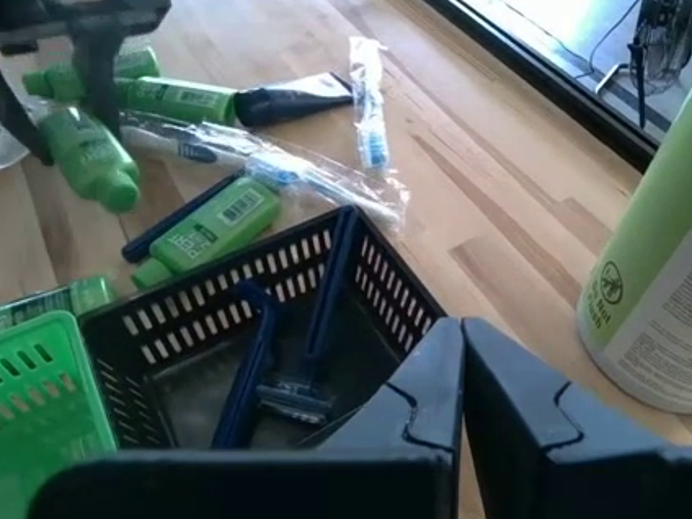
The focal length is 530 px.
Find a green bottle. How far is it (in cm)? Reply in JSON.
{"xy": [97, 164], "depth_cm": 32.0}
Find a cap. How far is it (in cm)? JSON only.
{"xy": [118, 193], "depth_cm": 31.4}
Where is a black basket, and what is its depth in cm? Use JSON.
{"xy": [168, 337], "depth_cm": 27.5}
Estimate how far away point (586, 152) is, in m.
0.434
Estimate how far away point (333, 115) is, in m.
0.438
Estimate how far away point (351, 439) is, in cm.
5.9
